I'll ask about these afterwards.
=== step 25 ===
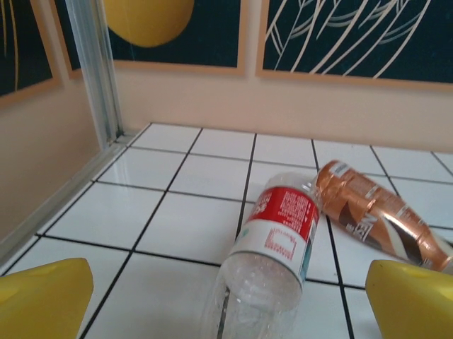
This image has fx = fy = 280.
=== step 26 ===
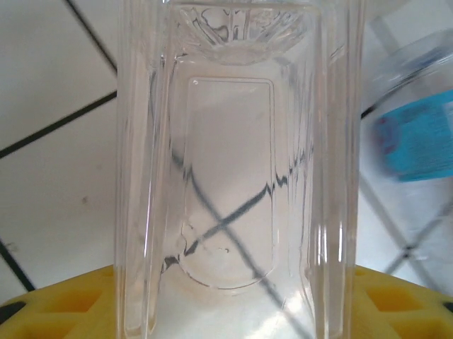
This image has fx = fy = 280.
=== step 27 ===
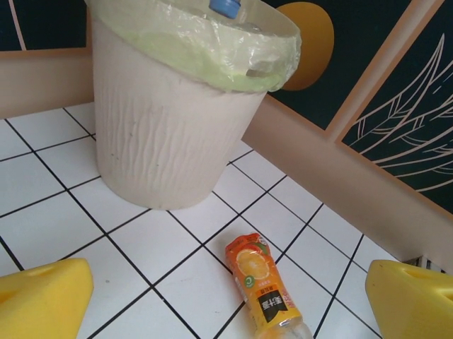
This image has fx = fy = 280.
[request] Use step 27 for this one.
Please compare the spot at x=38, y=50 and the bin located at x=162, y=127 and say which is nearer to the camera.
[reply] The bin located at x=162, y=127 sits closer.
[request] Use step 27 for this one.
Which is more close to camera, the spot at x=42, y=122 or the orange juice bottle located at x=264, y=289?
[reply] The orange juice bottle located at x=264, y=289 is closer.
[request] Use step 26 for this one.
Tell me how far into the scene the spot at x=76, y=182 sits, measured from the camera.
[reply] Somewhere near 15.2 cm.
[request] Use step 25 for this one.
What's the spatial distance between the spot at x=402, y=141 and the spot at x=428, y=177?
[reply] 9.8 cm
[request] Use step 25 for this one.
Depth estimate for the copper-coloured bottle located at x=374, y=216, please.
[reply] Maybe 26.6 cm.
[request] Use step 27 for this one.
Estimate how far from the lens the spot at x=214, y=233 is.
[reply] Approximately 45.6 cm.
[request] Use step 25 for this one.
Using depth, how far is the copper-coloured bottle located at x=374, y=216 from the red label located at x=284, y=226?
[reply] About 10.6 cm, straight-line.
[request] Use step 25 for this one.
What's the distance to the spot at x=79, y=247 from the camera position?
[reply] 27.5 cm or so.
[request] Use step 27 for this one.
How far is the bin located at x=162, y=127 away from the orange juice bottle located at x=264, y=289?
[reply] My estimate is 23.6 cm.
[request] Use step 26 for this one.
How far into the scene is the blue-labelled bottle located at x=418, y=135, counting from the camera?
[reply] The camera is 16.7 cm from the blue-labelled bottle located at x=418, y=135.
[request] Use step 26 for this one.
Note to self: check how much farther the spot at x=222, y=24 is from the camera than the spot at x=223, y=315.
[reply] That's about 3.0 cm.
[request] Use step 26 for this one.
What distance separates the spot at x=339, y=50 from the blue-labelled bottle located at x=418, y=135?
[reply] Straight line: 8.9 cm.
